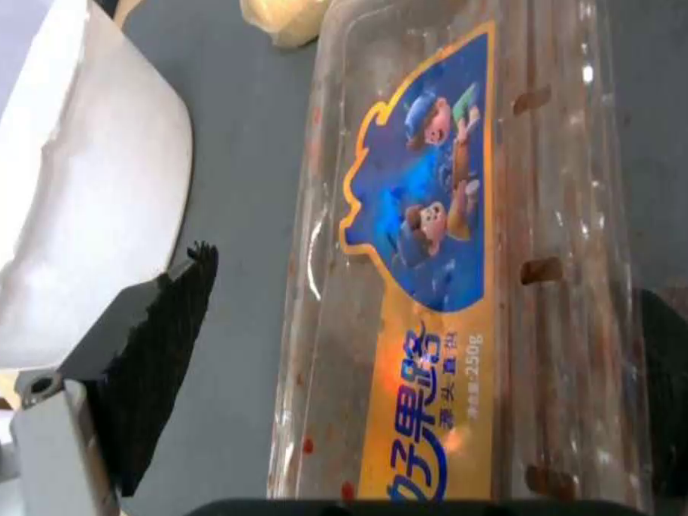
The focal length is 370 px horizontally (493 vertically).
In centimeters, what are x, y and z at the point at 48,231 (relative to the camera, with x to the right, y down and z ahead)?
(-16.0, -1.1, 19.8)

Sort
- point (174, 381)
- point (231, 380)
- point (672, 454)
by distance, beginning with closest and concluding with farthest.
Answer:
1. point (672, 454)
2. point (174, 381)
3. point (231, 380)

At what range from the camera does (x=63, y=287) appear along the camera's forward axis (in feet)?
0.712

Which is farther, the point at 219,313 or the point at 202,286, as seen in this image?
the point at 219,313

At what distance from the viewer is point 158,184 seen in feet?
0.804

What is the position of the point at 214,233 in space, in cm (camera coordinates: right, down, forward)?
(-8.4, -1.2, 23.9)

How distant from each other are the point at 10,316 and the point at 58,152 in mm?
78

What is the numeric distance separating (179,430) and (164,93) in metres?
0.174

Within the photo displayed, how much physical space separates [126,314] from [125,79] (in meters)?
0.195

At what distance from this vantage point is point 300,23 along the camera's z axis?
0.689 ft

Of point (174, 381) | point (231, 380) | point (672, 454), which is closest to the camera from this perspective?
point (672, 454)

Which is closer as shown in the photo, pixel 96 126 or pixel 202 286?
pixel 202 286

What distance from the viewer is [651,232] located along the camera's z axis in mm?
107

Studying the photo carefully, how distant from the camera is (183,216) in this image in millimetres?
265

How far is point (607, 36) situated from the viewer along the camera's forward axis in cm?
12.4

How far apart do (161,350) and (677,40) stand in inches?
6.40

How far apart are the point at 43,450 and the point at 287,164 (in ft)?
0.535

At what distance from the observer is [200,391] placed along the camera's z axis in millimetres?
215

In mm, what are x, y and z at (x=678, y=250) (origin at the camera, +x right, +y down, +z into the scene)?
(93, -2, 103)

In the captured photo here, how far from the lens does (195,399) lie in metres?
0.216

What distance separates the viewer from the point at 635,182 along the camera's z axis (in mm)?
112

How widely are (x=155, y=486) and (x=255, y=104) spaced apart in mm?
189

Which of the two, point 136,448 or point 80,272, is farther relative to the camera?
point 80,272
